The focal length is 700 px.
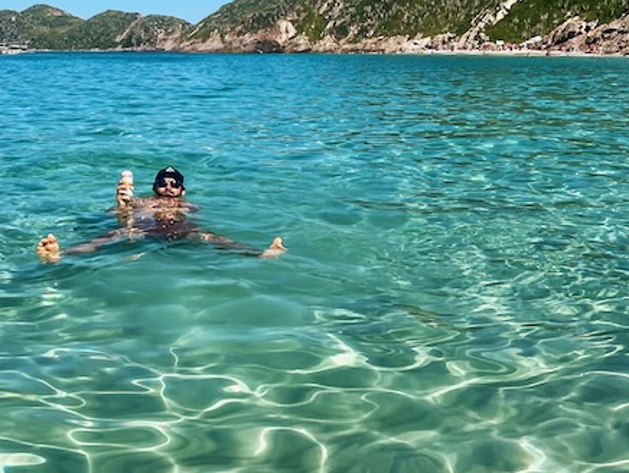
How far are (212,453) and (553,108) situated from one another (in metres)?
35.2

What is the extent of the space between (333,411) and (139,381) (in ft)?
6.30

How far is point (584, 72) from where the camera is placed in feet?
266

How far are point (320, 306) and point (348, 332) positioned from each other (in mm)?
890

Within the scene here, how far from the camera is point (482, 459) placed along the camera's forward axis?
6075 millimetres

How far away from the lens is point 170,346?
25.4 feet

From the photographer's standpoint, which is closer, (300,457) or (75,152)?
(300,457)

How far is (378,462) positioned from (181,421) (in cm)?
171

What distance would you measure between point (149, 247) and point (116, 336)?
11.4 ft

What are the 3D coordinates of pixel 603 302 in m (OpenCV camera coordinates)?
(3.71, 0.82, 9.86)

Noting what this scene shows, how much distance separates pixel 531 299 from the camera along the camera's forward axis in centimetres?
987

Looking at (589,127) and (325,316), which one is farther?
(589,127)

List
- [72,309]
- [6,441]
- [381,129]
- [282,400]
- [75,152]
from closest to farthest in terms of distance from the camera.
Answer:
1. [6,441]
2. [282,400]
3. [72,309]
4. [75,152]
5. [381,129]

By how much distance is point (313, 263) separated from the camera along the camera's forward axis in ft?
36.3

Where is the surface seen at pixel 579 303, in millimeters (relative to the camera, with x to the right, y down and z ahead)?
(3382, 836, 9776)

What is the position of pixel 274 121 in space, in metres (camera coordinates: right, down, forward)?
(-1.78, -5.14, 31.02)

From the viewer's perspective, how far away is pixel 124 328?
8199 mm

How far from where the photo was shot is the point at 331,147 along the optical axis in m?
23.0

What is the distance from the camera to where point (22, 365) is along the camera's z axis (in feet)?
23.2

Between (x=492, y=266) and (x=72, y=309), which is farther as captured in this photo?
(x=492, y=266)

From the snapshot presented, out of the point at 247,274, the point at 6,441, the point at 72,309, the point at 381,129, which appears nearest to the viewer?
the point at 6,441

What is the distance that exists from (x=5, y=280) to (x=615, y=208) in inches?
466

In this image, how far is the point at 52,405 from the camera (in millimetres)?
6279
